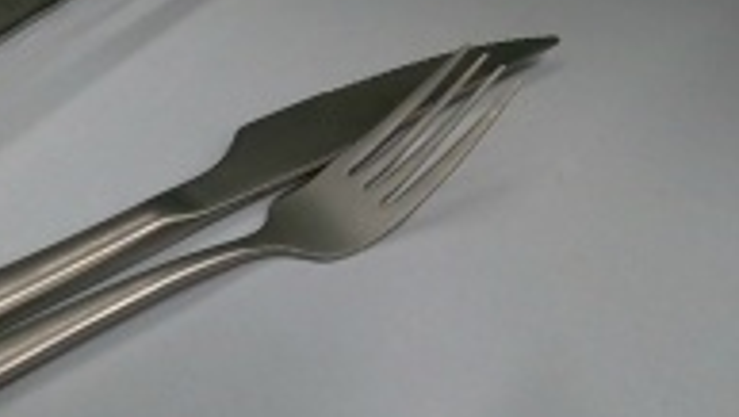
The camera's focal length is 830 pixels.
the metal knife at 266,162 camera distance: 192 millimeters
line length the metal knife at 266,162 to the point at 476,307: 58 millimeters
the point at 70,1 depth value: 237 millimeters
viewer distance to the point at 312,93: 222 millimeters
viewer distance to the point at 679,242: 201 millimeters
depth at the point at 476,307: 177 millimeters
